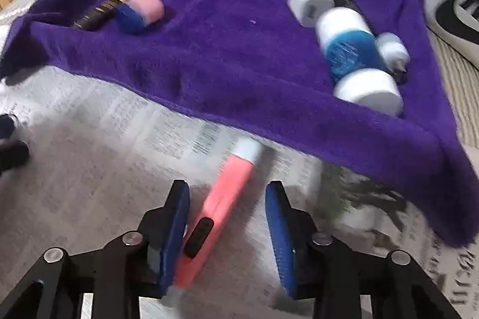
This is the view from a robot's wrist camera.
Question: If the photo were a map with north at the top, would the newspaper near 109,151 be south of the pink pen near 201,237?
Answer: no

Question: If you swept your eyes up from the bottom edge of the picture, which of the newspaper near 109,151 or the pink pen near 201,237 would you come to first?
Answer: the pink pen

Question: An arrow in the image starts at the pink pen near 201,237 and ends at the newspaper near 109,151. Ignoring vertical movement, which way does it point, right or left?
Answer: left

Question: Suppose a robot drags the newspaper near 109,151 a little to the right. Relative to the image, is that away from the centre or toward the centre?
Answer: toward the centre

